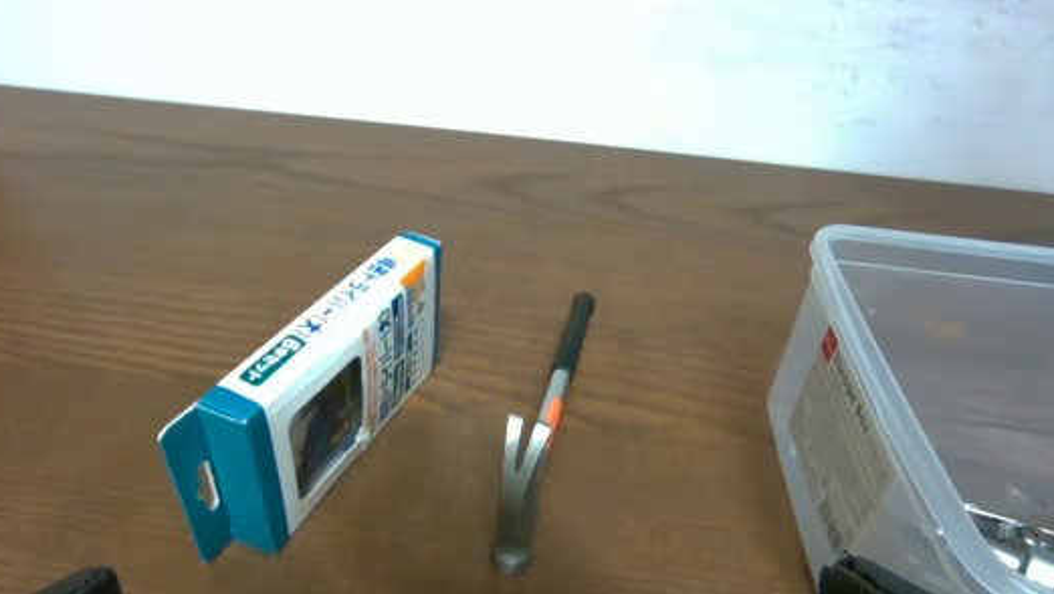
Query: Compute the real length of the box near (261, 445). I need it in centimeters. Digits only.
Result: 14.5
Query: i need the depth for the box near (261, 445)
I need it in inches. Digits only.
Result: 8.8
